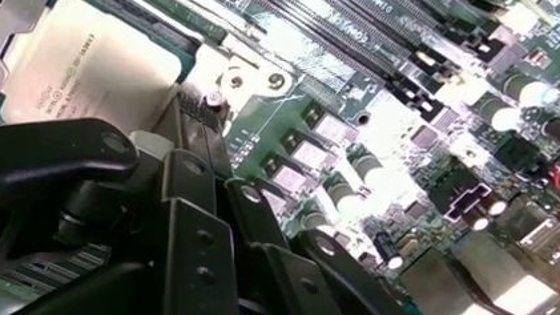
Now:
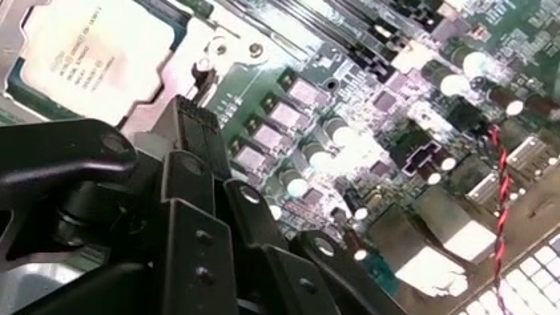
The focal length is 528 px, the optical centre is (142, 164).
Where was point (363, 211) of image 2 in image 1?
[398, 261]
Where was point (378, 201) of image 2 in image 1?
[413, 246]
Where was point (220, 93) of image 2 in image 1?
[234, 130]
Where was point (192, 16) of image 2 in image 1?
[202, 43]
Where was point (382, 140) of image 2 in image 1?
[420, 179]
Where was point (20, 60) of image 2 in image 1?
[0, 96]
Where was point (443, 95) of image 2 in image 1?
[493, 129]
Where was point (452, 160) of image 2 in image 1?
[503, 203]
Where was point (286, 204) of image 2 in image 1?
hidden
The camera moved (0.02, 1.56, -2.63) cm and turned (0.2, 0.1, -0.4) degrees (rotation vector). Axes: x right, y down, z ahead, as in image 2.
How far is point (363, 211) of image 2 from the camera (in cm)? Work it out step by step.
Same point in image 1: (398, 261)
Lens distortion: small
Without the rotation = (398, 261) rotated by (-0.2, -0.1, 0.4) degrees = (396, 265)
Parallax in y = 265 − 211 = 54 px
Pixels from centre = 265 − 164 = 101 px
Depth = (focal length × move down − pixels from centre × move ahead) ÷ parallax = (528 × 1.56 − 101 × (-2.63)) ÷ 54 = (823.68 − (-265.63)) ÷ 54 = 1089.31 ÷ 54 = 20.2 cm
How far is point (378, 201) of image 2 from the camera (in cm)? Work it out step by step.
Same point in image 1: (413, 246)
Lens distortion: small
Without the rotation = (413, 246) rotated by (-0.2, -0.1, 0.4) degrees = (411, 250)
Parallax in y = 250 − 201 = 49 px
Pixels from centre = 250 − 164 = 86 px
Depth = (focal length × move down − pixels from centre × move ahead) ÷ parallax = (528 × 1.56 − 86 × (-2.63)) ÷ 49 = (823.68 − (-226.18)) ÷ 49 = 1049.86 ÷ 49 = 21.4 cm
